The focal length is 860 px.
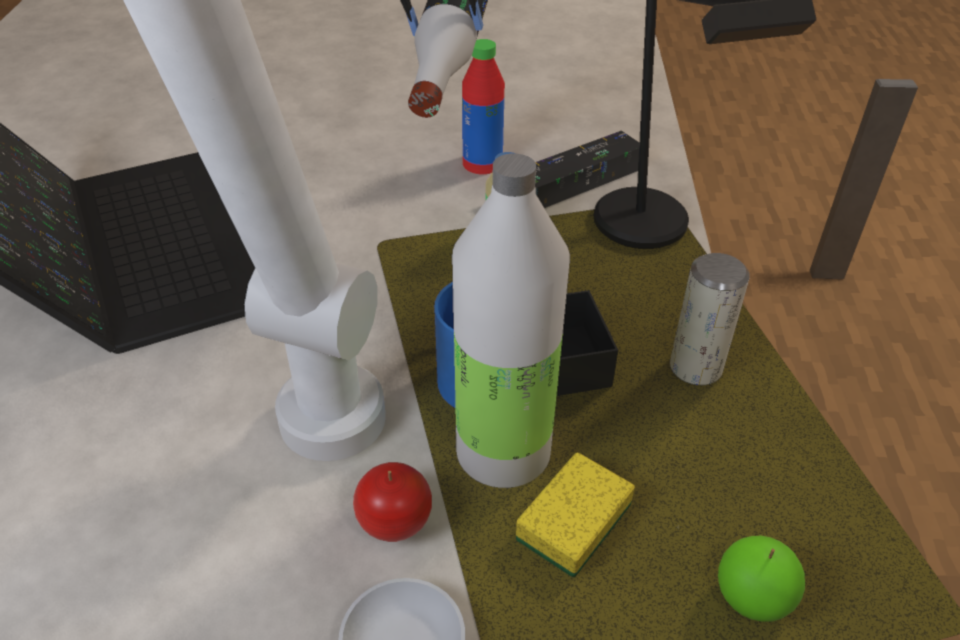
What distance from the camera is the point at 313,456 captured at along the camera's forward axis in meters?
0.784

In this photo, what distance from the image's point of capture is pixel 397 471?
709 mm

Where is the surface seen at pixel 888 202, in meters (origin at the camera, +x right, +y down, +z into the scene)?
(1.175, -0.338, 2.460)

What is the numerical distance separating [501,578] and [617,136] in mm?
655

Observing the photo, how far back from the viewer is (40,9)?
1518 mm

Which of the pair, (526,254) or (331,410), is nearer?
(526,254)

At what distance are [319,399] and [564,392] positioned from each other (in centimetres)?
24.3

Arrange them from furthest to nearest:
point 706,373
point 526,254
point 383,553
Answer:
1. point 706,373
2. point 383,553
3. point 526,254

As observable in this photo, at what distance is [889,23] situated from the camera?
3.346 meters

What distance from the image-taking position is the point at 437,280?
0.980 m

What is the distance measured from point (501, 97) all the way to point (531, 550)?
594mm

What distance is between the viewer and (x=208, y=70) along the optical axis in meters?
0.481

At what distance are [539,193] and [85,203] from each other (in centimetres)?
56.6

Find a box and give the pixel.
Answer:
[585, 167]

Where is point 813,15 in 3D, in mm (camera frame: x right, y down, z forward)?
(282, -258, 724)

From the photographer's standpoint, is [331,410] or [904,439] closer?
[331,410]

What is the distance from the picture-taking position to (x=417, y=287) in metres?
0.970

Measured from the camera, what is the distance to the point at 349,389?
0.770 m
